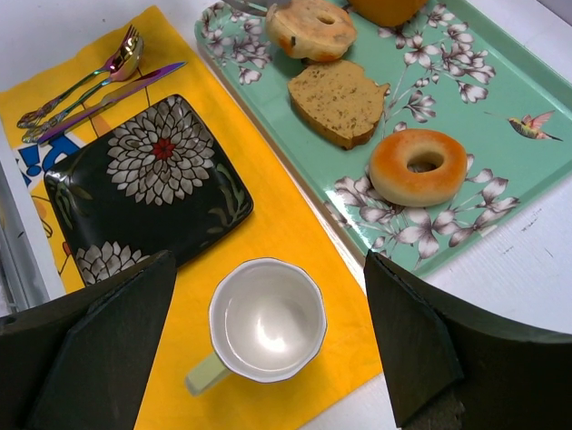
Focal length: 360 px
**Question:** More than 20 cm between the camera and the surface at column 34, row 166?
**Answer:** yes

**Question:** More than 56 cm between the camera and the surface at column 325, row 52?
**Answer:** no

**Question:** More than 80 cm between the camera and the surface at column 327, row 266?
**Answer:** no

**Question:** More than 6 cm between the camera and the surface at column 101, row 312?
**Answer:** yes

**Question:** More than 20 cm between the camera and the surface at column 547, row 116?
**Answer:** yes

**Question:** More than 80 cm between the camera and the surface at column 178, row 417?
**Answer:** no

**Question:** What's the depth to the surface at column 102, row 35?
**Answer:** 51.4 cm

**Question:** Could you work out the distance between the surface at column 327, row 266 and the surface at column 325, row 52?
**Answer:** 24.0 cm

